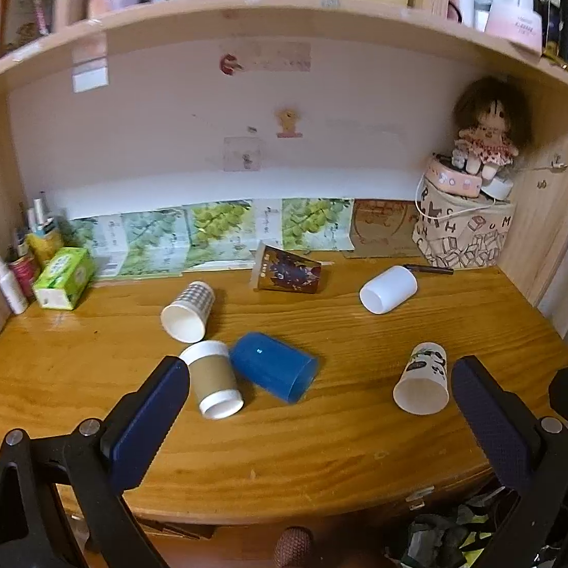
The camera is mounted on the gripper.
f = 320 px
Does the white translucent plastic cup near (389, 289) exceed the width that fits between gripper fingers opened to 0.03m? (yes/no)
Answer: yes
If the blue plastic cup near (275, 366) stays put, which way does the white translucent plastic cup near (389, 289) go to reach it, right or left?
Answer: left
